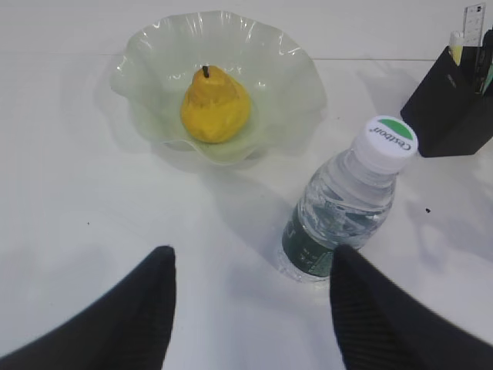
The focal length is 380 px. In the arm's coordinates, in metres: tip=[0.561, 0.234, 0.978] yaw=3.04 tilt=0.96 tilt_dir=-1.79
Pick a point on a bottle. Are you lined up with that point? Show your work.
Bottle: at (346, 203)
Going straight down, the gripper lands at: (201, 367)
Error right in the picture ~ 0.075 m
Error up in the picture ~ 0.082 m
Picture right, in the arm's axes = (cos(yaw), sin(yaw)) = (cos(3.04), sin(3.04)) = (-0.995, 0.101)
Picture up, in the arm's axes = (-sin(yaw), cos(yaw)) = (-0.101, -0.995)
Move = error right * picture right + error up * picture up = 0.075 * (-0.995, 0.101) + 0.082 * (-0.101, -0.995) = (-0.083, -0.074) m
New position = tip + move = (0.561, 0.234) + (-0.083, -0.074) = (0.478, 0.160) m
Distance to move = sqrt((-0.083)**2 + (-0.074)**2) = 0.111 m
Lined up (within 0.02 m)? 0.111 >= 0.02, so no
